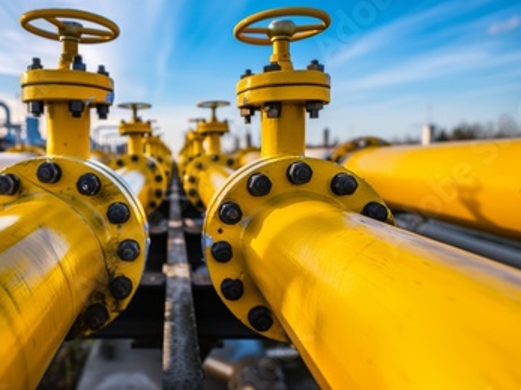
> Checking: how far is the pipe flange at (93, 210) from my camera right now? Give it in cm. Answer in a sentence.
The depth of the pipe flange at (93, 210) is 149.3 cm.
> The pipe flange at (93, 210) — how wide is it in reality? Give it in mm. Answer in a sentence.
The pipe flange at (93, 210) is approximately 440 mm in width.
